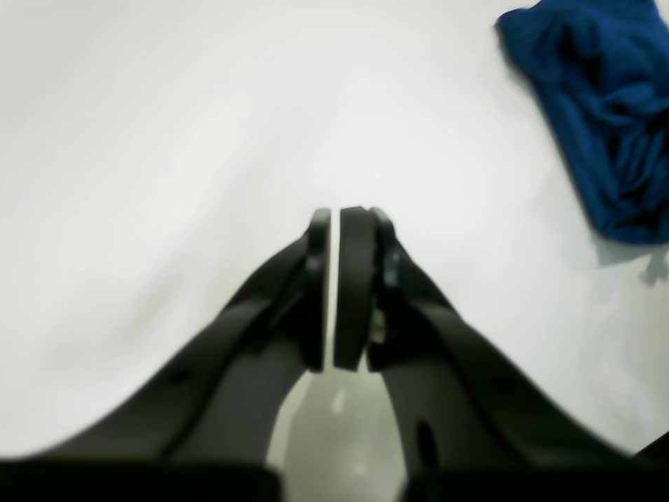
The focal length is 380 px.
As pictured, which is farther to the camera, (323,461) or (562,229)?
(562,229)

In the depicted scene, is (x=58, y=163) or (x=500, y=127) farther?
(x=500, y=127)

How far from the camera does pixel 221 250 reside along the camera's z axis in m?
0.188

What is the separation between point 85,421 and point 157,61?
172 mm

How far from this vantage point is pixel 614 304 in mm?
258

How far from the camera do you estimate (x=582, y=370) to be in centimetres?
23.9

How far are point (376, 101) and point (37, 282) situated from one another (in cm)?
19.5

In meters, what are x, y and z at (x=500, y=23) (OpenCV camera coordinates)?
(0.121, -0.165, 0.271)

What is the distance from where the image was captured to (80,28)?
0.189 meters

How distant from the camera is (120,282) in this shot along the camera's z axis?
173mm

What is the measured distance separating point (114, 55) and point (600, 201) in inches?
12.34

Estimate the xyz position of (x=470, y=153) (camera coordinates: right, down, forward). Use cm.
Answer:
(8.8, -6.3, 24.3)

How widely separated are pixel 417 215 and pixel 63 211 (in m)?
0.177

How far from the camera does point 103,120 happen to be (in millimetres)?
184

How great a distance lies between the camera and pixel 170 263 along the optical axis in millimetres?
180

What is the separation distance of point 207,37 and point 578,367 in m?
0.299

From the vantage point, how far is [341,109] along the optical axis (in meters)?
0.222

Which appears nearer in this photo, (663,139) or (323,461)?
(323,461)

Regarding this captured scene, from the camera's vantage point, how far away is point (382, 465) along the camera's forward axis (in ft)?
0.630

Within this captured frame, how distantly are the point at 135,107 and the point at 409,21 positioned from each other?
178 millimetres

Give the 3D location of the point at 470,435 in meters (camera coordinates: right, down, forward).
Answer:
(0.022, 0.030, 0.060)
